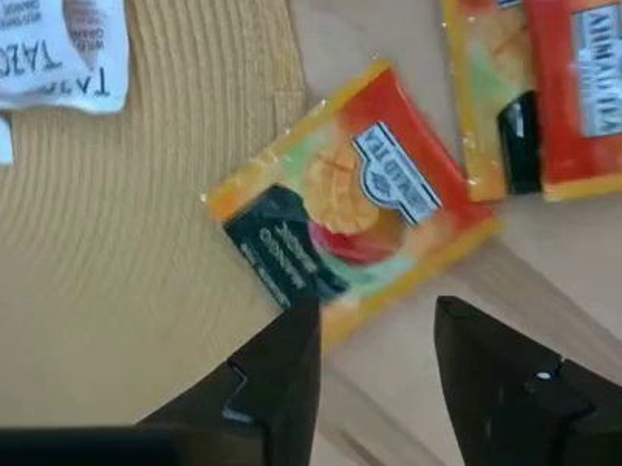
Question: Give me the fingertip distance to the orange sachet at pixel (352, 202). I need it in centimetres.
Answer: About 6.4 centimetres from the orange sachet at pixel (352, 202).

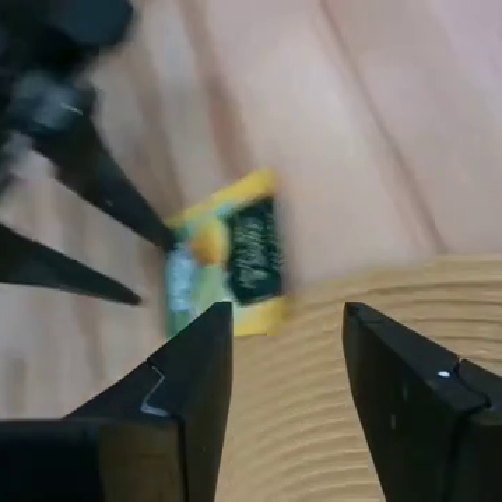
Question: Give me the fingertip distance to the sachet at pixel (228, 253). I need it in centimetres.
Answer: About 10.0 centimetres from the sachet at pixel (228, 253).

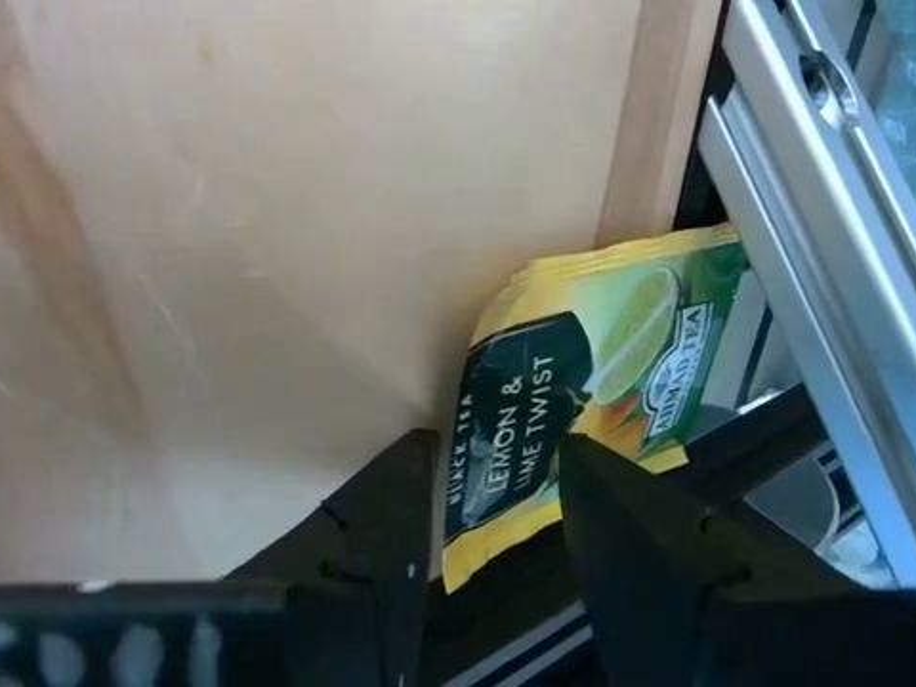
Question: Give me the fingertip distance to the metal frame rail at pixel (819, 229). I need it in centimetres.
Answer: About 6.6 centimetres from the metal frame rail at pixel (819, 229).

